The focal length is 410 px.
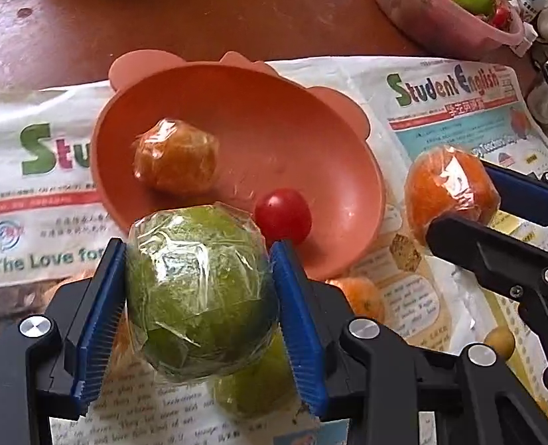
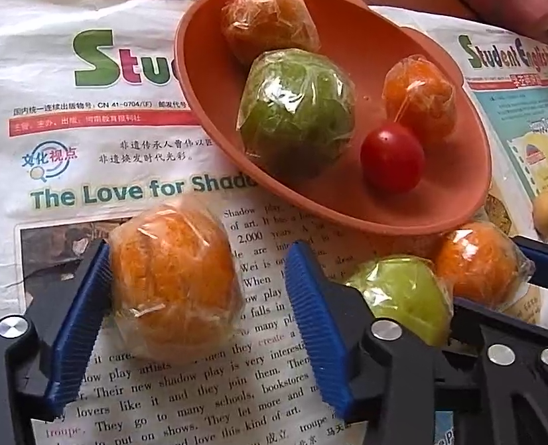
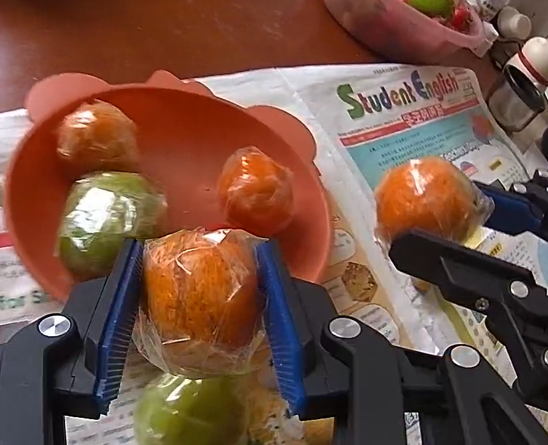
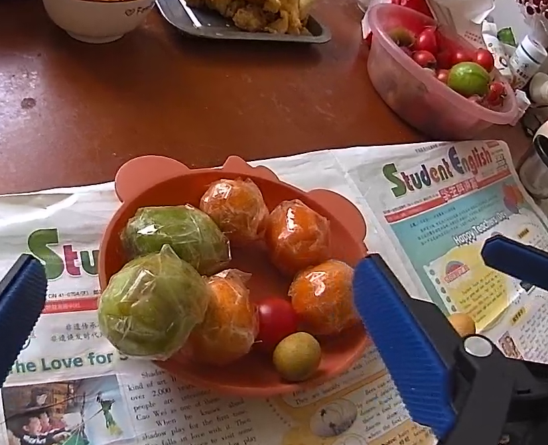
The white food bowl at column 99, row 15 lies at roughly 280 mm from the camera.
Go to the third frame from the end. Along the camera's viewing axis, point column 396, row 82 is 178 mm out.
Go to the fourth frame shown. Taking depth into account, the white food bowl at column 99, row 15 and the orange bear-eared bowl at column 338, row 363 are 308 mm apart.
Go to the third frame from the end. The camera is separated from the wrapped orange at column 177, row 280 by 93 mm.
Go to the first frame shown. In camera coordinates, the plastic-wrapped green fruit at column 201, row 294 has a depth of 99 mm.
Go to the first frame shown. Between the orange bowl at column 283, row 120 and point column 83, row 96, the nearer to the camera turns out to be point column 83, row 96.
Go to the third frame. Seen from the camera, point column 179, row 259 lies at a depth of 105 mm.
